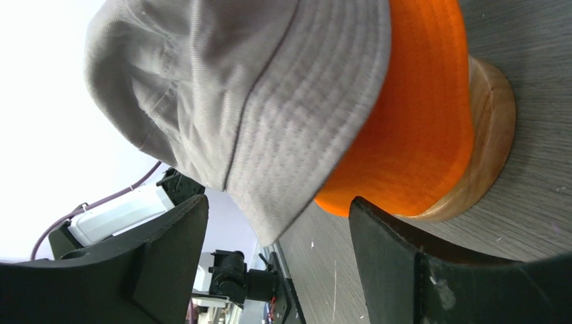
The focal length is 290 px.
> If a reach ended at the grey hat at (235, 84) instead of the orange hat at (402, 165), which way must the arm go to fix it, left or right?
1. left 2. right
2. right
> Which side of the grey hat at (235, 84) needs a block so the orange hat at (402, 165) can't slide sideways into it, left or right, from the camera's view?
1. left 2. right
2. right
